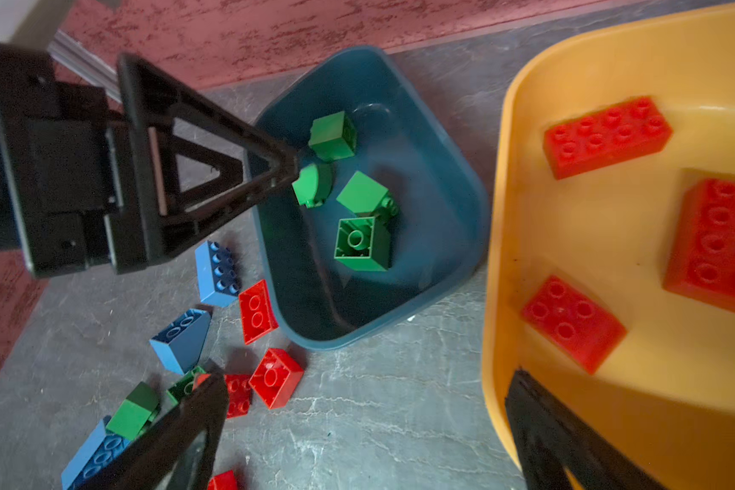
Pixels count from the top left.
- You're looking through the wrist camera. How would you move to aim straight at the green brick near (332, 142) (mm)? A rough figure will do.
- Left by 28 mm, up by 28 mm.
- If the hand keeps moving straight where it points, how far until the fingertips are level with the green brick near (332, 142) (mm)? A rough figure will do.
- 238 mm.
